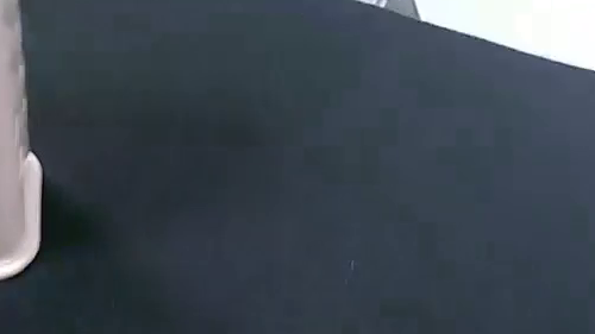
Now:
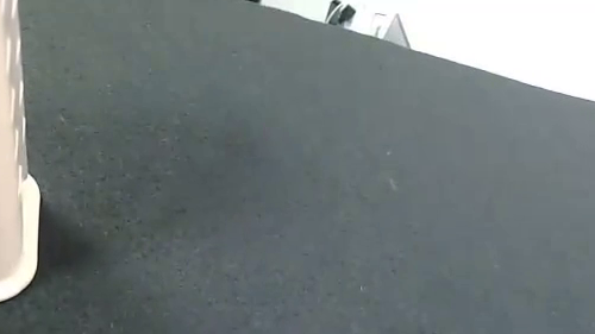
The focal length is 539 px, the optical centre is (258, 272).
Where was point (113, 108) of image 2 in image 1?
[114, 86]
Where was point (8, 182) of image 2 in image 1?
[10, 166]
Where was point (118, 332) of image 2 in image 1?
[119, 312]
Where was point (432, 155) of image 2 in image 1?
[434, 136]
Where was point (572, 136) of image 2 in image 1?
[576, 117]
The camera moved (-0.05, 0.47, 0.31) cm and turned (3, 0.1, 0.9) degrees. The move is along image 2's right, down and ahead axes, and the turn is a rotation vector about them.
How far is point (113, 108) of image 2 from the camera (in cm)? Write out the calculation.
Same point in image 1: (114, 86)
Lens distortion: small
Corrected for the turn = (114, 86) rotated by (-3, -0.1, -0.9) degrees = (113, 119)
Shift in y = 119 - 108 = 11 px
Pixels from centre = 119 - 272 = -153 px
Depth = (focal length × move down - pixels from centre × move ahead) / shift = (539 × 0.47 - (-153) × 0.31) / 11 = (253.33 - (-47.43)) / 11 = 300.76 / 11 = 27.3 cm
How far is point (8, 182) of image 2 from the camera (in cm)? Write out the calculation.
Same point in image 1: (10, 166)
Lens distortion: small
Corrected for the turn = (10, 166) rotated by (-3, -0.1, -0.9) degrees = (10, 199)
Shift in y = 199 - 182 = 17 px
Pixels from centre = 199 - 272 = -73 px
Depth = (focal length × move down - pixels from centre × move ahead) / shift = (539 × 0.47 - (-73) × 0.31) / 17 = (253.33 - (-22.63)) / 17 = 275.96 / 17 = 16.2 cm
